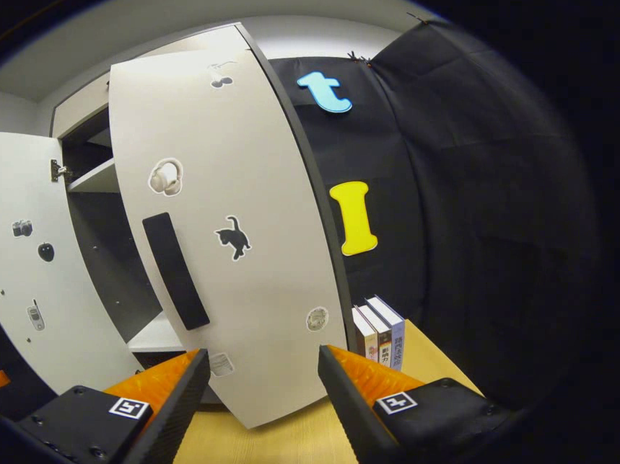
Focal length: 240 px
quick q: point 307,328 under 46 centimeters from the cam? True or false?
true
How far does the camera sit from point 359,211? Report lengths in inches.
Roughly 34.5 inches from the viewpoint.
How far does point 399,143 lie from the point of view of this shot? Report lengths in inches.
Estimated at 36.6 inches.
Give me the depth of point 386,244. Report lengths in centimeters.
92.4 centimeters, roughly.
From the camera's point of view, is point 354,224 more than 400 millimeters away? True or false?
true
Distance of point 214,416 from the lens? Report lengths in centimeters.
Looks like 39.5 centimeters.
